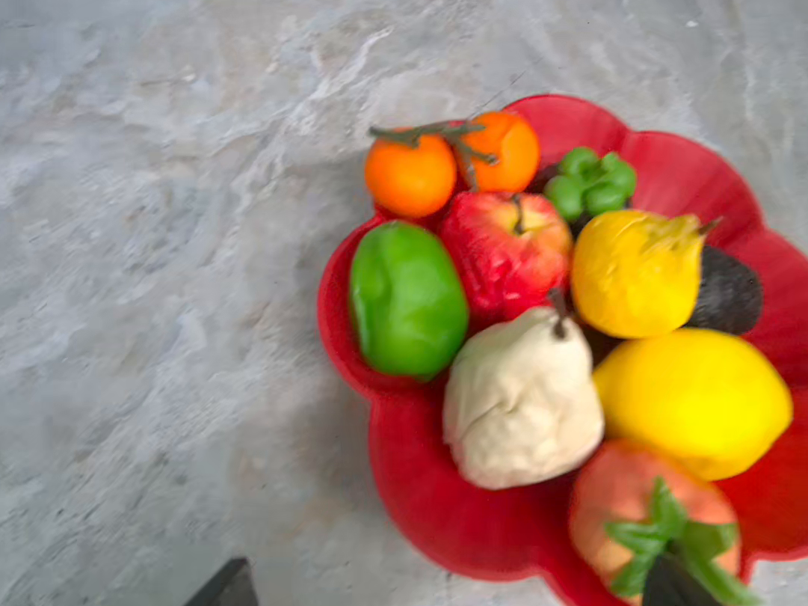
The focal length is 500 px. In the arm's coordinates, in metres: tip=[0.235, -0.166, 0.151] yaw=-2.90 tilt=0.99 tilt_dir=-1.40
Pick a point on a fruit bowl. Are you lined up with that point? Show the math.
Fruit bowl: pixel (797, 502)
Spot straight below the gripper: (406, 591)
Gap right in the picture ≈ 0.164 m
Gap up in the picture ≈ 0.030 m
Picture right, in the arm's axes = (cos(yaw), sin(yaw)) = (cos(-2.90), sin(-2.90)) = (-0.971, -0.239)
Picture up, in the arm's axes = (-sin(yaw), cos(yaw)) = (0.239, -0.971)
Move = gap right × picture right + gap up × picture up = 0.164 × (-0.971, -0.239) + 0.030 × (0.239, -0.971) = (-0.152, -0.068) m
Target = tip + move = (0.235, -0.166) + (-0.152, -0.068) = (0.083, -0.234) m
Distance to move = √((-0.152)² + (-0.068)²) = 0.167 m
Lined up (within 0.02 m)? 0.167 ≥ 0.02, so no
